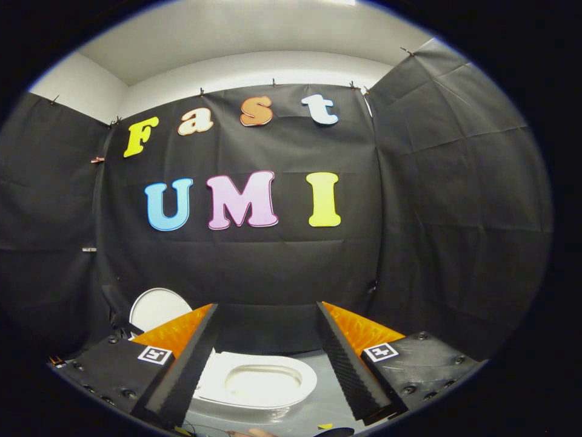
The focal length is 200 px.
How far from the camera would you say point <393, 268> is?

Approximately 88 centimetres.

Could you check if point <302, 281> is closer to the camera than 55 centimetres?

no

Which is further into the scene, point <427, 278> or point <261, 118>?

That's point <261, 118>.

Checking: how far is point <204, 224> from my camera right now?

About 97 centimetres from the camera.

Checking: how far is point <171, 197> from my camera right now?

It's 98 centimetres away.

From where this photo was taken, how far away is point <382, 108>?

Estimated at 89 centimetres.

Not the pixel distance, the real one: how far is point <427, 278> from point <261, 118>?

They're about 129 centimetres apart.

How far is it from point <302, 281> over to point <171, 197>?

I'd say 90 centimetres.

